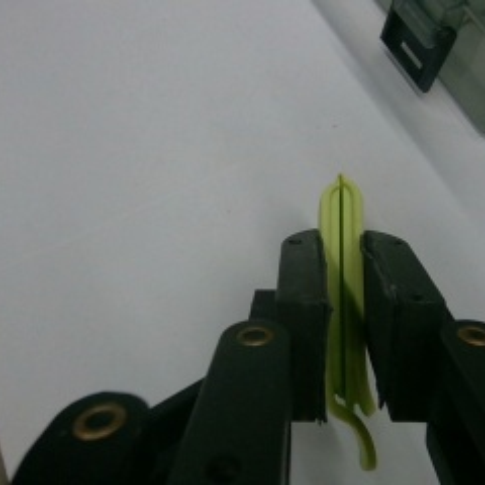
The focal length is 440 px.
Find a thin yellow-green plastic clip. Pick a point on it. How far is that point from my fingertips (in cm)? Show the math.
Where the fingertips would meet: pixel (339, 267), depth ≈ 11.2 cm
Thin yellow-green plastic clip: pixel (348, 389), depth ≈ 9.0 cm
Ahead = object depth - fingertip depth = 9.0 - 11.2 = -2.2 cm
Right of the fingertips ≈ 0.0 cm
Down from the fingertips ≈ 2.3 cm
Distance = √(ahead² + right² + down²) = √((-2.2)² + 0.0² + 2.3²) = 3.2 cm
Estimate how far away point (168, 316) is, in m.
0.124
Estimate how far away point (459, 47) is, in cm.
13.2
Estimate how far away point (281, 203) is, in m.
0.137
